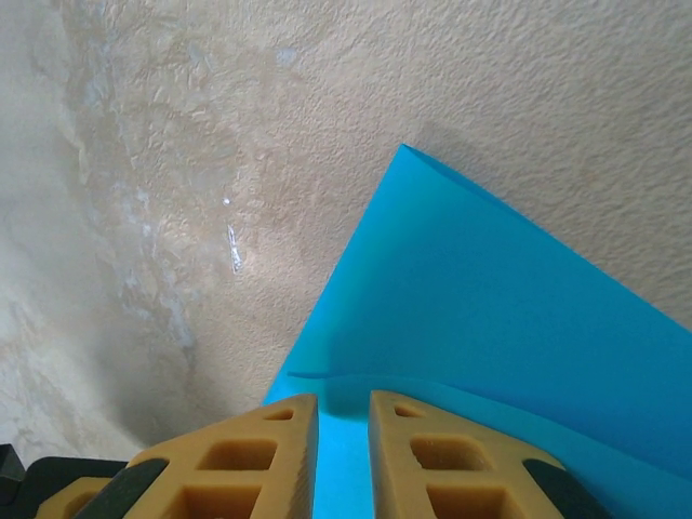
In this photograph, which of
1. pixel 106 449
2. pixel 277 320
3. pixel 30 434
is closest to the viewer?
pixel 277 320

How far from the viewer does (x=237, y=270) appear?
0.107m

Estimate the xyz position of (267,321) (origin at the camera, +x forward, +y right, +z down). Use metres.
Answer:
(0.106, -0.019, 0.016)

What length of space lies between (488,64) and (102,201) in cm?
12.4

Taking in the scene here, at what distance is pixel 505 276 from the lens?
0.067 metres

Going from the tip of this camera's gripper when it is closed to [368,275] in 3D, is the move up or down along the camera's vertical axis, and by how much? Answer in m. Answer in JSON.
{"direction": "up", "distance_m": 0.030}

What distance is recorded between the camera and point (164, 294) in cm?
13.1

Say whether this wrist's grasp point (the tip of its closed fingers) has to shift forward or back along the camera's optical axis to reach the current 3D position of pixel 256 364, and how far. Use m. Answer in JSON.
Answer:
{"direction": "forward", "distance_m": 0.020}

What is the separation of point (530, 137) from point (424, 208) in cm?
1.9

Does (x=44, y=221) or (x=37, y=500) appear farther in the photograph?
(x=44, y=221)

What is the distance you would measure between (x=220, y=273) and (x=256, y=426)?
4.8 cm

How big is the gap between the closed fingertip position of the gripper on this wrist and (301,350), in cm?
1.7

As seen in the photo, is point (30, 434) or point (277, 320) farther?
point (30, 434)

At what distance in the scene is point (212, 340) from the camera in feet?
0.403

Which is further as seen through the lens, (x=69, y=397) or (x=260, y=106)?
(x=69, y=397)

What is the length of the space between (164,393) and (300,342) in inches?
3.16

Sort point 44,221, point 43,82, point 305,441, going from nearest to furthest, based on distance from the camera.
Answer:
point 305,441
point 43,82
point 44,221

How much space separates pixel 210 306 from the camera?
118 mm

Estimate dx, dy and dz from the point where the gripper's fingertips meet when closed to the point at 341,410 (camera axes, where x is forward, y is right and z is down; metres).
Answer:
(0.003, -0.001, 0.001)

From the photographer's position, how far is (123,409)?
0.179m

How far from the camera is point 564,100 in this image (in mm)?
56

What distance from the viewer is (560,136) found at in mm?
58

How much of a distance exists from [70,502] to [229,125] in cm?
11.4

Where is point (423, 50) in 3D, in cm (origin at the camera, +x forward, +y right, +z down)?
(6.5, 1.2, -3.2)

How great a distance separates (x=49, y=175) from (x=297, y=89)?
0.399 ft

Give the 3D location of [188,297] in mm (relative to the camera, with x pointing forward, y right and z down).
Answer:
(123, -45, 12)

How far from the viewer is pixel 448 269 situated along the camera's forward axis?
2.82 inches
